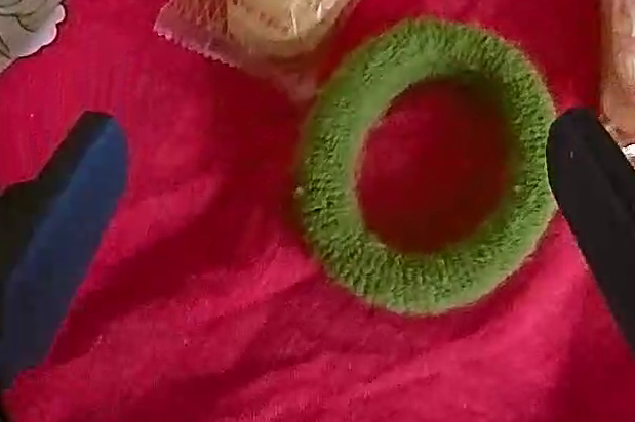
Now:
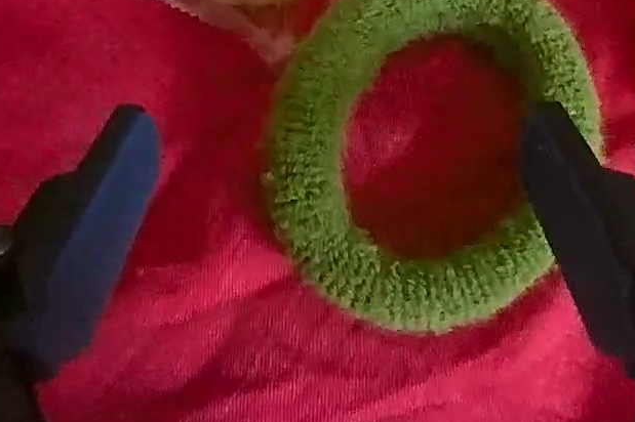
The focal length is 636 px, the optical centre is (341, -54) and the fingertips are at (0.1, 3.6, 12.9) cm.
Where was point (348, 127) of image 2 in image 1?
[360, 153]
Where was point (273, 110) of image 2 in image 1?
[300, 141]
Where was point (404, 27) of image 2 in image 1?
[404, 74]
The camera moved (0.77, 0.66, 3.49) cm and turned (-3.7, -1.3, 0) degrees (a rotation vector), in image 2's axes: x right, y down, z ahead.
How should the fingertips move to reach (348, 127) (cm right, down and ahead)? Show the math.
Same point in image 1: (360, 153)
Lens distortion: small
Without the rotation = (360, 153) rotated by (3.7, 1.3, 0) degrees = (374, 109)
Shift in x = 374 − 348 = 26 px
Pixels from centre = 374 − 341 = 33 px
Depth = (focal length × move right − pixels from centre × move ahead) ÷ shift = (636 × 0.77 − 33 × 3.49) ÷ 26 = (489.72 − 115.17) ÷ 26 = 374.55 ÷ 26 = 14.4 cm
Right of the camera = (x − centre x) × depth ÷ focal length = (348 − 341) × 14.4 ÷ 636 = 0.2 cm
Down from the camera = (y − centre y) × depth ÷ focal length = (127 − (-54)) × 14.4 ÷ 636 = 4.1 cm
Offset = (right, down, depth) − fingertips = (0.2, 4.1, 14.4) − (0.1, 3.6, 12.9) = (0.1, 0.5, 1.5) cm
Between the fingers? maybe
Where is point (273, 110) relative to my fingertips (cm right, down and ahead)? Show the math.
Same point in image 1: (300, 141)
Lens distortion: small
Without the rotation = (300, 141) rotated by (3.7, 1.3, 0) degrees = (315, 97)
Shift in x = 315 − 273 = 42 px
Pixels from centre = 315 − 341 = -26 px
Depth = (focal length × move right − pixels from centre × move ahead) ÷ shift = (636 × 0.77 − (-26) × 3.49) ÷ 42 = (489.72 − (-90.74)) ÷ 42 = 580.46 ÷ 42 = 13.8 cm
Right of the camera = (x − centre x) × depth ÷ focal length = (273 − 341) × 13.8 ÷ 636 = -1.5 cm
Down from the camera = (y − centre y) × depth ÷ focal length = (110 − (-54)) × 13.8 ÷ 636 = 3.6 cm
Offset = (right, down, depth) − fingertips = (-1.5, 3.6, 13.8) − (0.1, 3.6, 12.9) = (-1.6, 0.0, 0.9) cm
Between the fingers? maybe
